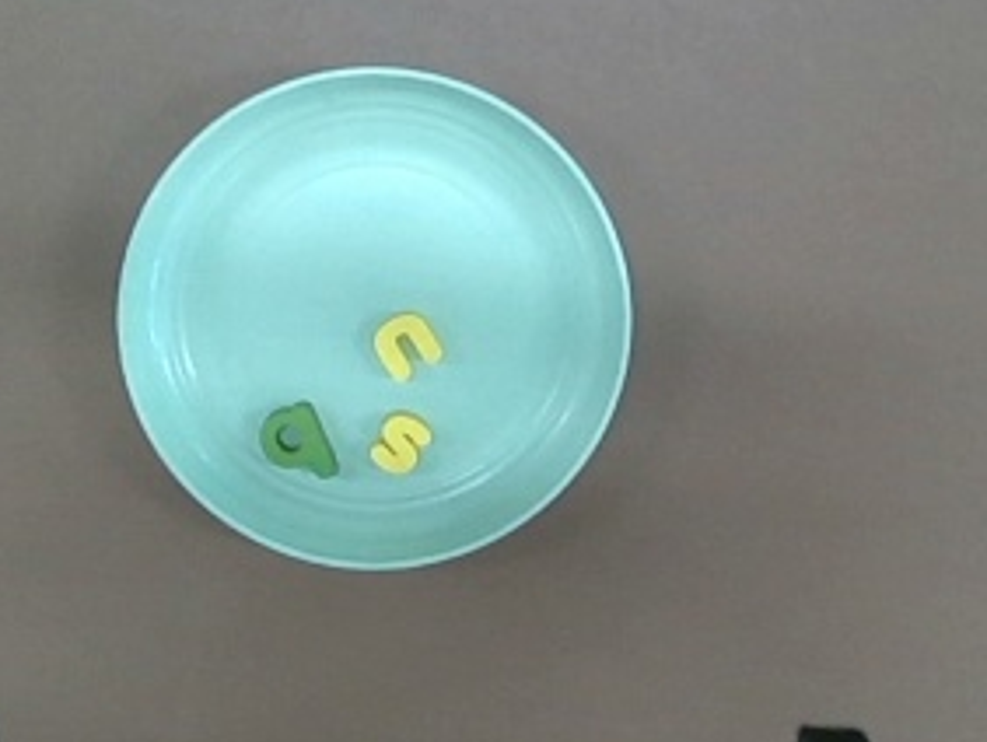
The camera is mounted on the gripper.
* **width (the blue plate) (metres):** 0.198
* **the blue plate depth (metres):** 0.545
